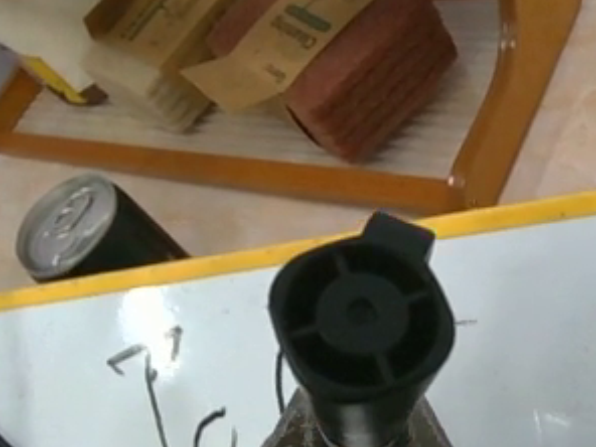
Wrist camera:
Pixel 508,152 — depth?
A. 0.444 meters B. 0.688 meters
A
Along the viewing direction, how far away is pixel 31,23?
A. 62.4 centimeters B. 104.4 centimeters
A
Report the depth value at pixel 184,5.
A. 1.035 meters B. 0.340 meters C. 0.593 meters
C
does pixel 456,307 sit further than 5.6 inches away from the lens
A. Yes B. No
A
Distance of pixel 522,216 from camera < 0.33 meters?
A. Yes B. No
A
